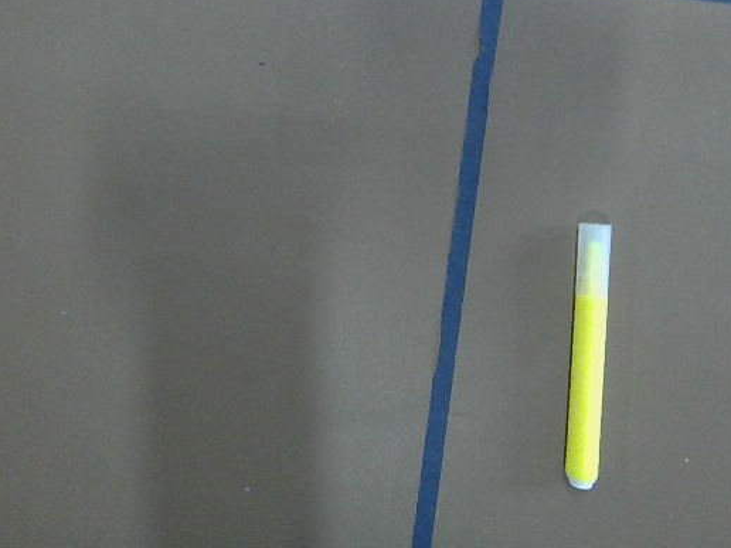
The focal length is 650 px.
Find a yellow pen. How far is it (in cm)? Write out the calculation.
Position in the image: (588, 353)
Edges: (580, 489), (595, 224)
Apparent span = sqrt((595 - 580)^2 + (489 - 224)^2) = 265 px
Real span: about 13.6 cm
Distance from the camera = focal length * real span / apparent span = 650 * 13.6 / 265 = 33.4 cm
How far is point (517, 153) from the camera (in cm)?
32.7
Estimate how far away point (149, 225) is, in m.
0.333
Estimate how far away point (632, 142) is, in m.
0.326
